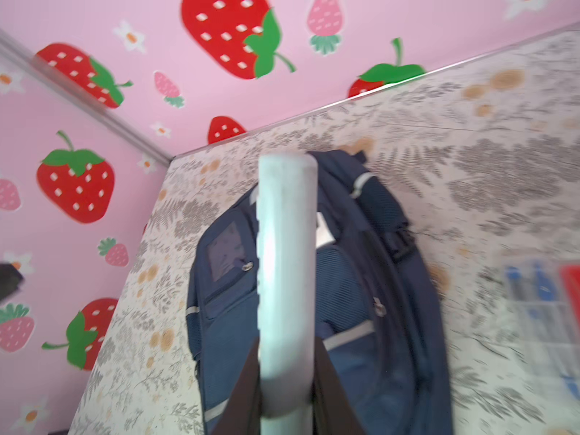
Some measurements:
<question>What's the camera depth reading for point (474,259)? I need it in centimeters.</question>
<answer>Roughly 29.6 cm.</answer>
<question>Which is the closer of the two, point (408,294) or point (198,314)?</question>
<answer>Point (408,294).</answer>
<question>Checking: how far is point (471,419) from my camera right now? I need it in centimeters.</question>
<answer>Roughly 24.8 cm.</answer>
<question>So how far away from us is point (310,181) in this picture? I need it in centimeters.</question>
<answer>Roughly 6.1 cm.</answer>
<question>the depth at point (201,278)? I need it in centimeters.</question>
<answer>Roughly 43.3 cm.</answer>
